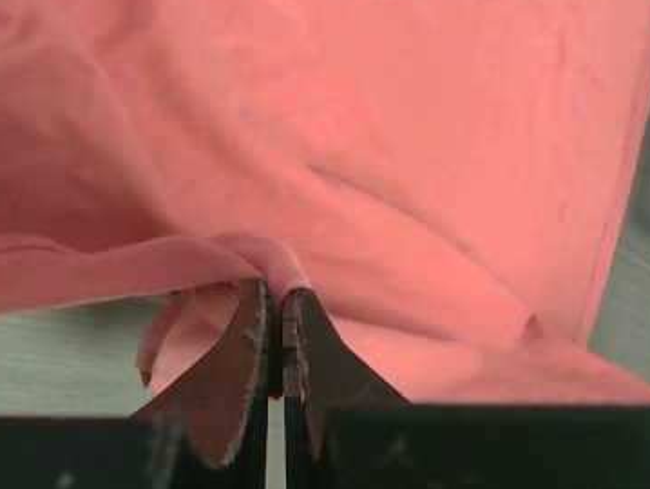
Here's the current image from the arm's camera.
**Question:** Report the depth value at point (386,390). In millimetres, please.
**Answer:** 91

**Question:** Report the depth value at point (346,256). In millimetres, please.
**Answer:** 396

**Question:** Report the depth value at point (335,216). In millimetres, please.
**Answer:** 378

**Question:** Report the depth value at point (571,308). In millimetres, please.
**Answer:** 619

**Question:** Report the depth value at point (627,174). In millimetres, please.
**Answer:** 665

